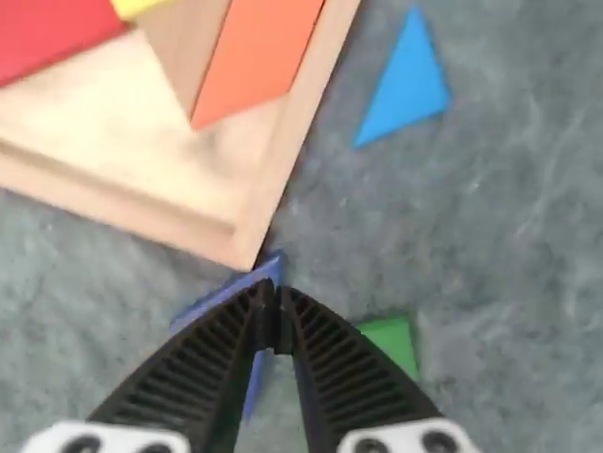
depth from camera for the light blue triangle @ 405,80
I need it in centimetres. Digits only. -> 14.4
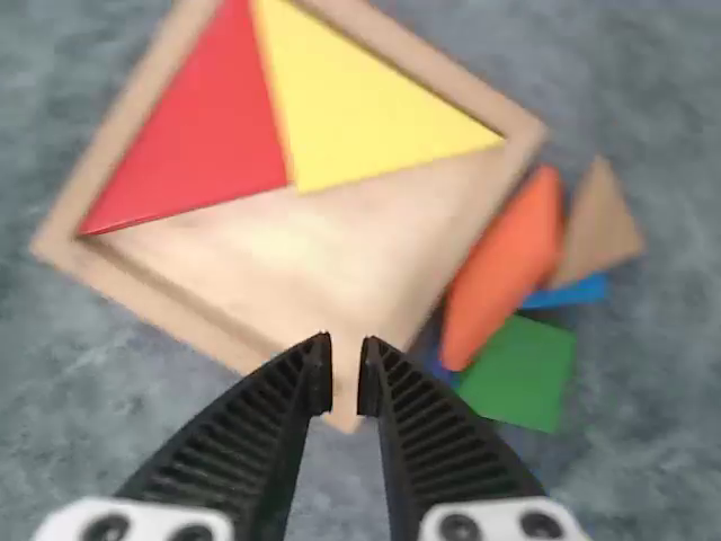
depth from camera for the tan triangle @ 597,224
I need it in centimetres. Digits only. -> 15.9
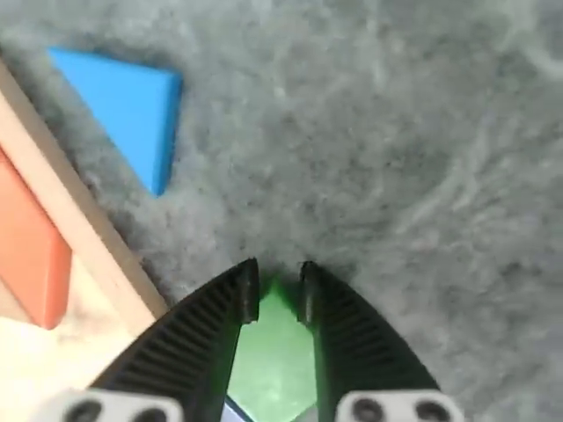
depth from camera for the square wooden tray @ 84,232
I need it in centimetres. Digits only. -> 11.7
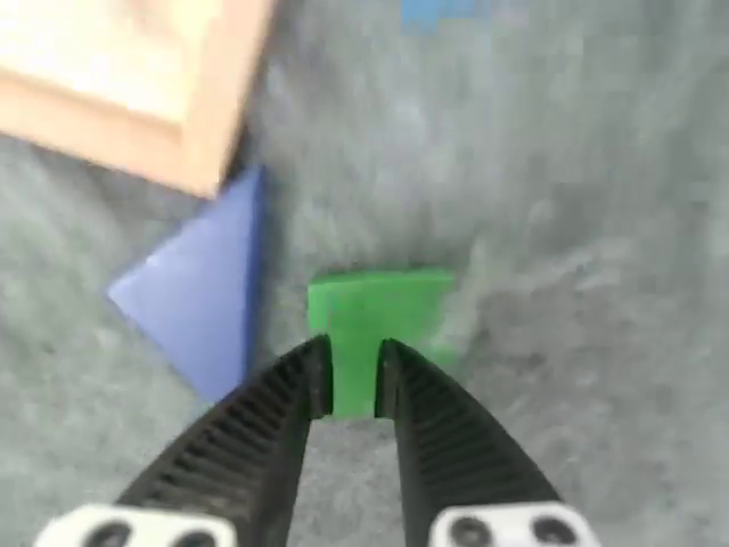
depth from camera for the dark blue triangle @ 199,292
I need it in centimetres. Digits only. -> 12.4
